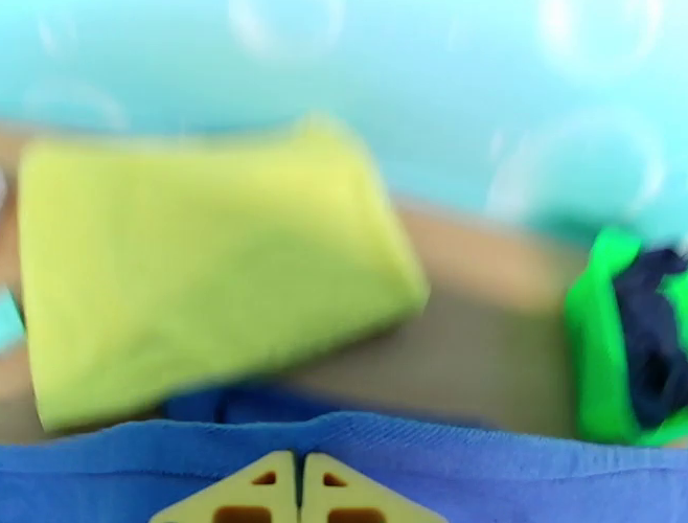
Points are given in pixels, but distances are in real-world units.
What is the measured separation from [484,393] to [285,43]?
390 mm

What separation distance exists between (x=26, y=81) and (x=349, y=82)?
0.373 metres

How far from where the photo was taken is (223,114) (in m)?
0.450

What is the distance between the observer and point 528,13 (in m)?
0.329

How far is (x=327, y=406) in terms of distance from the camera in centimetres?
35.1

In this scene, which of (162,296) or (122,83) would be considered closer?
(162,296)

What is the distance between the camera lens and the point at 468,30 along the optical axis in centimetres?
35.5

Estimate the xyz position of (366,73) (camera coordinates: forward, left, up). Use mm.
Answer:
(406, -25, 185)

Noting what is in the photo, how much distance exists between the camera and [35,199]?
319 millimetres

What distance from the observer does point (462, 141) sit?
483 mm

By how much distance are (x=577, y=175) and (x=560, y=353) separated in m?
0.234

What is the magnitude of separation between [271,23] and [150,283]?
254mm

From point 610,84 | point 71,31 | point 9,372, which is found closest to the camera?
point 9,372

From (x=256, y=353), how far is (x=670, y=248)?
1.790 feet

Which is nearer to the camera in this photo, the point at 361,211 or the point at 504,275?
the point at 361,211

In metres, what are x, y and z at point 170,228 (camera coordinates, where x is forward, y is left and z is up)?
(0.349, 0.145, 0.028)

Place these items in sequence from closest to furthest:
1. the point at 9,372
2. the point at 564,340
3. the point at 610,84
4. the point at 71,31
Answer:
1. the point at 9,372
2. the point at 71,31
3. the point at 610,84
4. the point at 564,340

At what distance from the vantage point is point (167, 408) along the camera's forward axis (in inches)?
11.84

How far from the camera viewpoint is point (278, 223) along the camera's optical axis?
15.05 inches

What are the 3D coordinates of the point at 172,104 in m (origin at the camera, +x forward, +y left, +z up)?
(0.431, 0.185, 0.173)

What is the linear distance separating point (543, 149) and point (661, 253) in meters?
0.230

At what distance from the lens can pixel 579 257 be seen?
56.2 cm

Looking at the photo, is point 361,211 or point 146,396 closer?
point 146,396
